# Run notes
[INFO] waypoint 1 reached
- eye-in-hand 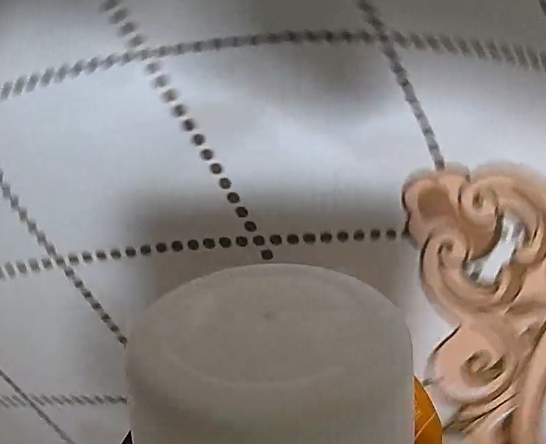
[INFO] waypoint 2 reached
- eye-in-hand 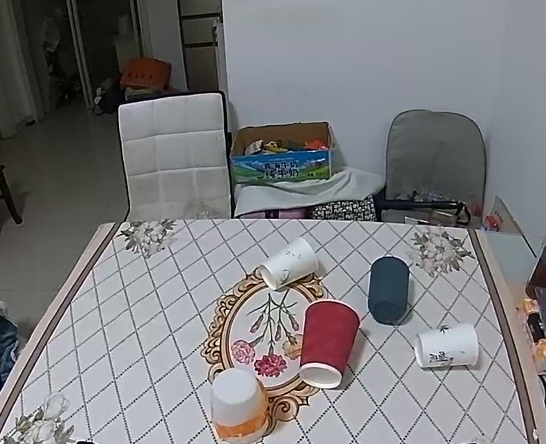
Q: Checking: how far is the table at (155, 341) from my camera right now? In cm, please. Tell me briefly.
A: Approximately 66.1 centimeters.
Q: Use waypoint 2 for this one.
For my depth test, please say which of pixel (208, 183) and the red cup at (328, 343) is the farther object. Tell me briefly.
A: Farther: pixel (208, 183)
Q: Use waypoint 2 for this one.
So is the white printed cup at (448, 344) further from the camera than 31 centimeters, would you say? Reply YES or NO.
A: YES
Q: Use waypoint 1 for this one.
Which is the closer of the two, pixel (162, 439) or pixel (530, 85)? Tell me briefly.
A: Pixel (162, 439) sits closer.
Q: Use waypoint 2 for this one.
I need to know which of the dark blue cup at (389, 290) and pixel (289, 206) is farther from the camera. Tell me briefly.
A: Pixel (289, 206), by depth.
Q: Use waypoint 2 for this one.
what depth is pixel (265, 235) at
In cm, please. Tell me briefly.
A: Estimated at 89.7 centimeters.
